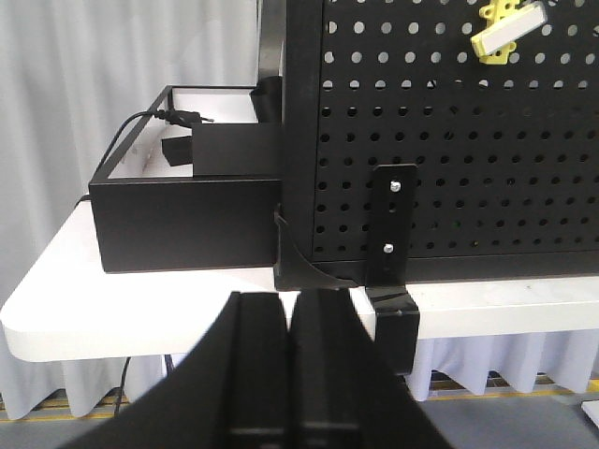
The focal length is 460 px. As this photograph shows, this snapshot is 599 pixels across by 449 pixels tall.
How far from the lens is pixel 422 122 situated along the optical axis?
0.289 metres

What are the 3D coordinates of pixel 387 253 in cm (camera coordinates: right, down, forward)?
(6.9, 3.3, 32.1)

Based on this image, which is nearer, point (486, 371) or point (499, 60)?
point (499, 60)

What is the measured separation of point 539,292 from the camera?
1.114 ft

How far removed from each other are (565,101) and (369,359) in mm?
280

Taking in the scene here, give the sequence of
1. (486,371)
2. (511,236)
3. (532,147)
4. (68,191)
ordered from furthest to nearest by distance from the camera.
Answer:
(486,371) > (68,191) > (511,236) > (532,147)

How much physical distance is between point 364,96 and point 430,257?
12.9 centimetres

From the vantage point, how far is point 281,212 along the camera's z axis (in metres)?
0.312

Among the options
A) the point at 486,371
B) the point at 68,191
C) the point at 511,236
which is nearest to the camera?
the point at 511,236

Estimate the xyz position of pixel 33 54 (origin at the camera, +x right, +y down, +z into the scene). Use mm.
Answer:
(-514, -304, 937)

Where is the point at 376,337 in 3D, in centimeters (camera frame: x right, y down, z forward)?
(5.9, 8.9, 31.2)

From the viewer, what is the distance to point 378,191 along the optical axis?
0.302m

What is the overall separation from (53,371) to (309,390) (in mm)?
1411

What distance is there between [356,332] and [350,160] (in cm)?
21.6

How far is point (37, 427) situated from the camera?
1.235 metres

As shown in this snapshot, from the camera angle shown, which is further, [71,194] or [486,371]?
[486,371]

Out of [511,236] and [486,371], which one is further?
[486,371]

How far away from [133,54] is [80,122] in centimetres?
18.4

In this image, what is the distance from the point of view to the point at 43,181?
1.016m

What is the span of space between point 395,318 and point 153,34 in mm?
855

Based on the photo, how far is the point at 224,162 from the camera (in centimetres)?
33.5

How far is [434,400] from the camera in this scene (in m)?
1.353

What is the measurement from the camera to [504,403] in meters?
1.347
